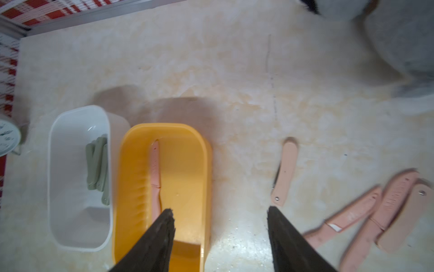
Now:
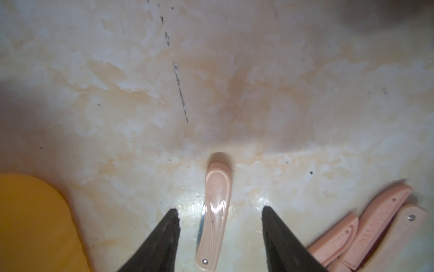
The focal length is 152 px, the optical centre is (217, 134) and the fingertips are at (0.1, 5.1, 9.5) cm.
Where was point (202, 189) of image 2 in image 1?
[279, 155]
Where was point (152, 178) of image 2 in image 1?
[253, 146]
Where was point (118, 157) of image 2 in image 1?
[240, 133]
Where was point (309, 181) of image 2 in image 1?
[345, 160]
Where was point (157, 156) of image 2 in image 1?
[258, 135]
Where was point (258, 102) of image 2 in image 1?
[313, 113]
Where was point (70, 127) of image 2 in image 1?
[222, 118]
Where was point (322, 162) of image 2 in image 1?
[352, 149]
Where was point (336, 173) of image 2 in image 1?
[362, 157]
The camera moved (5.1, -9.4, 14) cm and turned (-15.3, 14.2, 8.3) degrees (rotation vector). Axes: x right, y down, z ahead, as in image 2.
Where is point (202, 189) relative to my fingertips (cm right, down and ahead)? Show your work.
Match in image 1: (279, 155)
Lens distortion: small
Corrected for the turn = (279, 155) rotated by (15.3, -14.2, -8.3) degrees = (238, 108)
Disparity in y = 108 - 189 = -81 px
Pixels from centre = 108 - 134 = -26 px
Depth = (focal length * move down - pixels from centre * move ahead) / disparity = (152 * (-9.4) - (-26) * 14) / (-81) = (-1428.8 - (-364)) / (-81) = -1064.8 / (-81) = 13.1 cm
Right of the camera ~ -1.3 cm
Down from the camera ~ 4.5 cm
From the fingertips = (right, down, depth) - fingertips = (-1.3, 4.5, 13.1) - (0.1, 5.1, 9.5) = (-1.4, -0.6, 3.6) cm
Between the fingers? no
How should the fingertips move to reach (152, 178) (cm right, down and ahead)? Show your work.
Match in image 1: (253, 146)
Lens distortion: small
Corrected for the turn = (253, 146) rotated by (15.3, -14.2, -8.3) degrees = (213, 103)
Disparity in y = 103 - 178 = -75 px
Pixels from centre = 103 - 134 = -31 px
Depth = (focal length * move down - pixels from centre * move ahead) / disparity = (152 * (-9.4) - (-31) * 14) / (-75) = (-1428.8 - (-434)) / (-75) = -994.8 / (-75) = 13.3 cm
Right of the camera ~ -5.7 cm
Down from the camera ~ 3.6 cm
From the fingertips = (right, down, depth) - fingertips = (-5.7, 3.6, 13.3) - (0.1, 5.1, 9.5) = (-5.8, -1.5, 3.8) cm
Between the fingers? no
